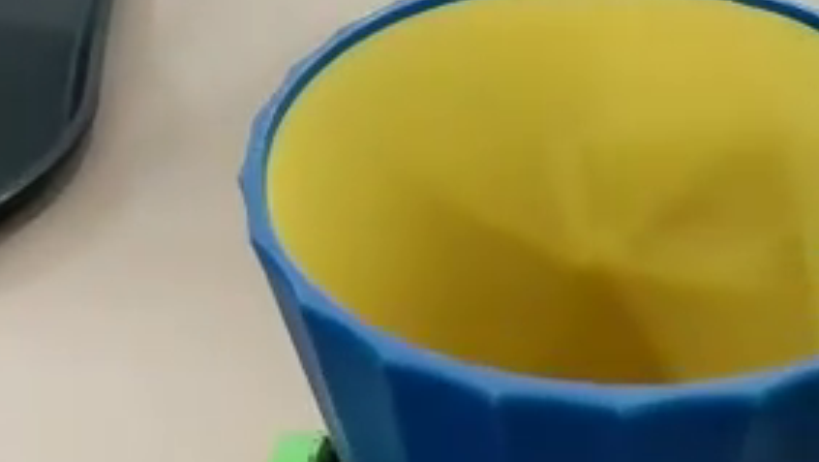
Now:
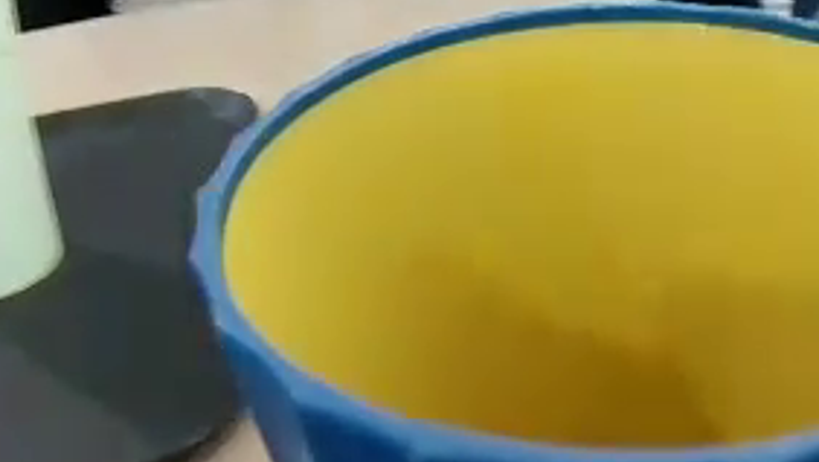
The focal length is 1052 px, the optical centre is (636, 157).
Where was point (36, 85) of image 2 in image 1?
out of view
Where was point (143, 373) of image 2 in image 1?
out of view
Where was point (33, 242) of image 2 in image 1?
out of view
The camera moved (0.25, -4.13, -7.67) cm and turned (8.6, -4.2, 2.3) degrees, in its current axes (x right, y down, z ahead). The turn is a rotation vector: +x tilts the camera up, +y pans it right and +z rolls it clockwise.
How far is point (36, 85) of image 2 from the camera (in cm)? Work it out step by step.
Match in image 1: out of view, so can't triangulate
Depth ~ 66.1 cm
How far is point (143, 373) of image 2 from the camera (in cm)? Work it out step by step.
Match in image 1: out of view, so can't triangulate
Depth ~ 38.0 cm
